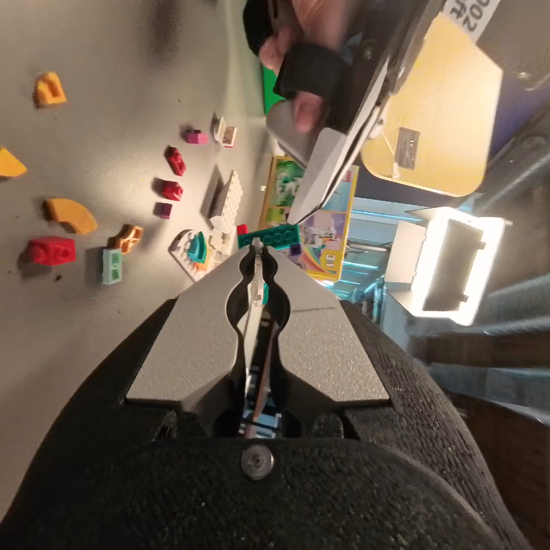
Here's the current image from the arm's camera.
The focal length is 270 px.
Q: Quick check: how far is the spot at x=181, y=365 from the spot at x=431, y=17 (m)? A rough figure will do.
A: 0.23
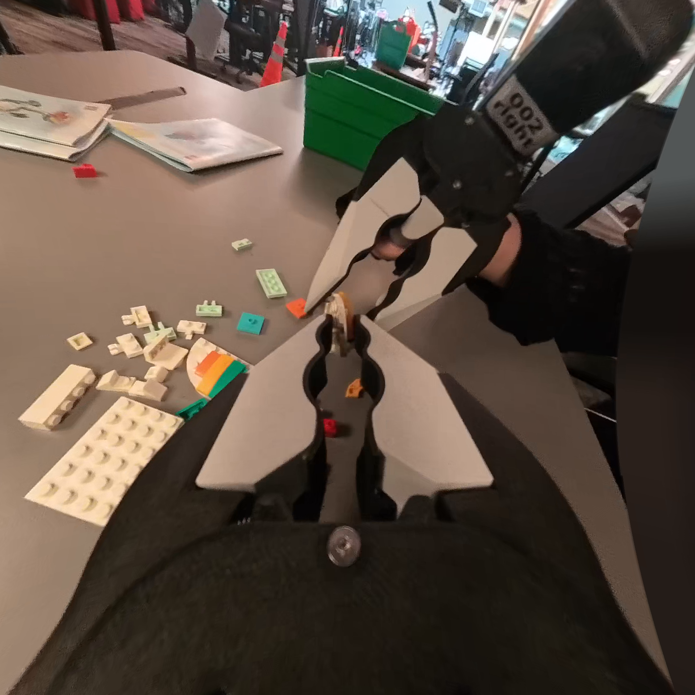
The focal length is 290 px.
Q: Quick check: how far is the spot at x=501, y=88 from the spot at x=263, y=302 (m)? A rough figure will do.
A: 0.20
